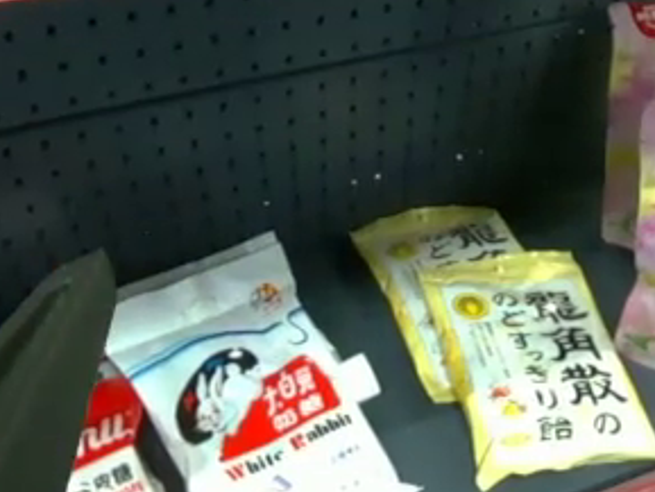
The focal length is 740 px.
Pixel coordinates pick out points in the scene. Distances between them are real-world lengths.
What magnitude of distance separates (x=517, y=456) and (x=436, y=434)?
5.8cm

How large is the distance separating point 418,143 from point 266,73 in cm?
14.5

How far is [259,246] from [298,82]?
133 millimetres

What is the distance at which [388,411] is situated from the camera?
51.1 cm

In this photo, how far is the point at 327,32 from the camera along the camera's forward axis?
526 millimetres

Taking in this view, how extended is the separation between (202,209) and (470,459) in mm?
271

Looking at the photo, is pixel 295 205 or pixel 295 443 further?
pixel 295 205

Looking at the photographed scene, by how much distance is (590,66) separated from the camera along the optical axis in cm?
61.8

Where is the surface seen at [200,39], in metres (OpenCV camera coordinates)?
(-0.082, -0.133, 0.499)

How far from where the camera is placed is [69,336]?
110 millimetres

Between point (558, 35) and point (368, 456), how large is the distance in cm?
35.9

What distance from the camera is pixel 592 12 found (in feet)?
1.927

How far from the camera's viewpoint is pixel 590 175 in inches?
27.14

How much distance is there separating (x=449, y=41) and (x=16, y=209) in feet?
1.090

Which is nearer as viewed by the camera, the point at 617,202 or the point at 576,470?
the point at 576,470

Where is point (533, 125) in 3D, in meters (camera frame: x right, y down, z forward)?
(0.176, -0.101, 0.637)

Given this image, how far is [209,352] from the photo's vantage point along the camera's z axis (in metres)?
0.491

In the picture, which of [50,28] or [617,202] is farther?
[617,202]

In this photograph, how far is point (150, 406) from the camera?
0.467m

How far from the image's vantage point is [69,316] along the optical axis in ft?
0.366

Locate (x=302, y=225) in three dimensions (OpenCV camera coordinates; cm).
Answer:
(-2.0, -1.5, 61.8)
